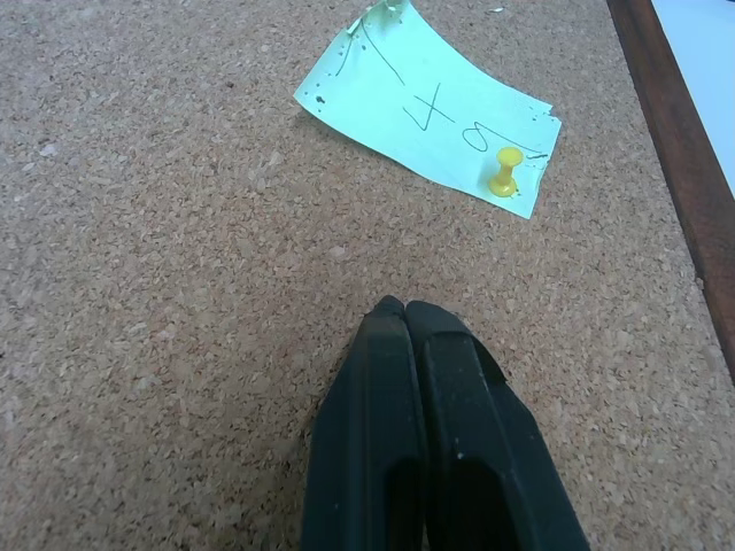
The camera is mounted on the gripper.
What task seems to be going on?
The robot seems to be working with a pinned note on a corkboard, perhaps to remove the note or a pin.
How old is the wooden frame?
Can't tell from the photo.
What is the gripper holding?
The gripper doesn't appear to be holding anything.
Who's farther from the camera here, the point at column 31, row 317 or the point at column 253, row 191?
The point at column 253, row 191.
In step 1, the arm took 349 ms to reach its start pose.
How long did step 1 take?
Step 1 took 349 ms.
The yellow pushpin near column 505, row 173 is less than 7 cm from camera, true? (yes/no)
No.
